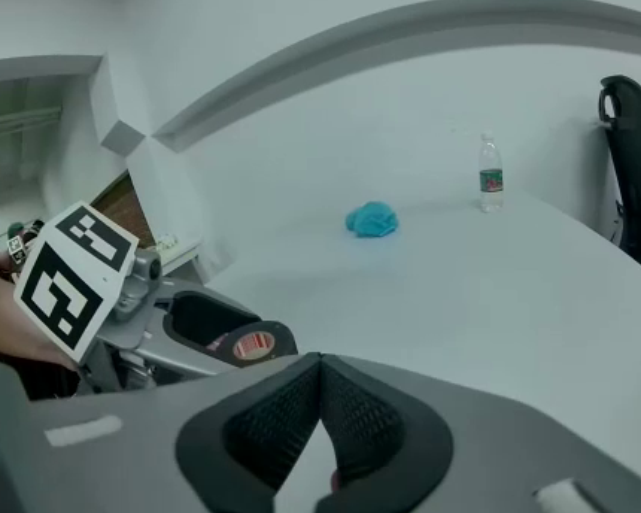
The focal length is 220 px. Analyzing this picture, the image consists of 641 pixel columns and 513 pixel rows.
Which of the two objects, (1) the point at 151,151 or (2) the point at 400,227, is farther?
(1) the point at 151,151

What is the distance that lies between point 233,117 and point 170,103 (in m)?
0.39

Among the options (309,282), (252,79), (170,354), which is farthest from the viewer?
(252,79)

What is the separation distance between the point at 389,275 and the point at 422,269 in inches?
2.51

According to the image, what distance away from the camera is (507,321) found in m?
0.23

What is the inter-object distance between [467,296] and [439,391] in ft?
0.98

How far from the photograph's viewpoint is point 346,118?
838 millimetres

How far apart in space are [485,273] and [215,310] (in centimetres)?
40.4

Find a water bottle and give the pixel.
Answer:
[488, 187]

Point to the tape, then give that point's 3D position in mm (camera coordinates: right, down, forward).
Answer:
[252,342], at (-63, 80, 198)

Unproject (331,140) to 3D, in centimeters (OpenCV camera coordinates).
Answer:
(4.7, -49.6, 89.9)

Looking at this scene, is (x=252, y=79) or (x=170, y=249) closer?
(x=252, y=79)

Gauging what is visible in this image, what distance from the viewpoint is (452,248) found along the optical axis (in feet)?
1.44

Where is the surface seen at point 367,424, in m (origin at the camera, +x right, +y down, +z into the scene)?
(0.016, 0.058, 0.067)

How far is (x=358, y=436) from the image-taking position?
0.230ft

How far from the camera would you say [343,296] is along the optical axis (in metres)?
0.40

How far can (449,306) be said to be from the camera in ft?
0.97

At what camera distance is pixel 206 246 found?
1.48m

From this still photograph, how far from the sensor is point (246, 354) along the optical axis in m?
0.18
